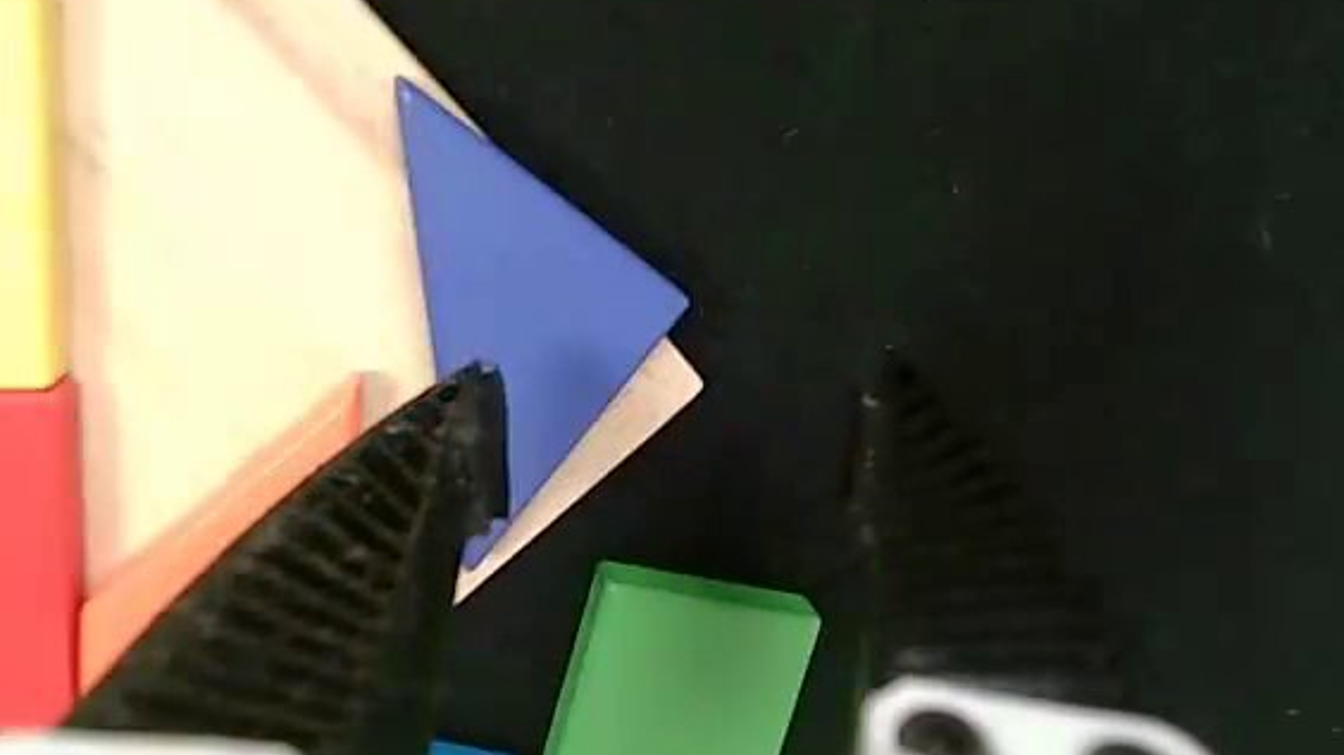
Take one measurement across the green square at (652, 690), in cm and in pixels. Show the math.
Real size: about 3.6 cm
Opposite edges: (564, 674), (792, 716)
Apparent size = sqrt((792 - 564)^2 + (716 - 674)^2) = 232 px
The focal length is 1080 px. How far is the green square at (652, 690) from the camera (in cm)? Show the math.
Depth = focal length * real size / apparent size = 1080 * 3.6 / 232 = 16.8 cm
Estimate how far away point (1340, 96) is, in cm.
17.2
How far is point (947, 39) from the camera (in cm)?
15.9
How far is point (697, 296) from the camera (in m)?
0.16
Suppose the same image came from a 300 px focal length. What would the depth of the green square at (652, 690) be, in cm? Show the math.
Depth = focal length * real size / apparent size = 300 * 3.6 / 232 = 4.7 cm
